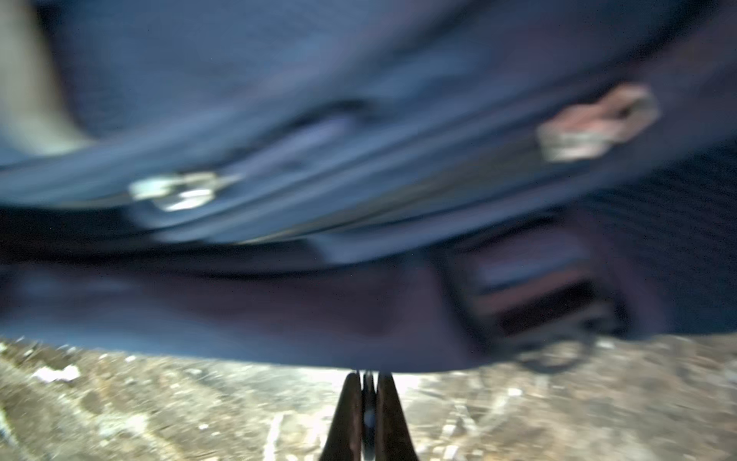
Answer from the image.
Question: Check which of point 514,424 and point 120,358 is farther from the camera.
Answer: It would be point 120,358.

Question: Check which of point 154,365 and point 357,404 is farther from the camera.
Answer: It would be point 154,365.

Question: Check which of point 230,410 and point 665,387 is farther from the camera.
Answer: It would be point 230,410.

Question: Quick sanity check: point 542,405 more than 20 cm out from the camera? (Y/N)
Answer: N

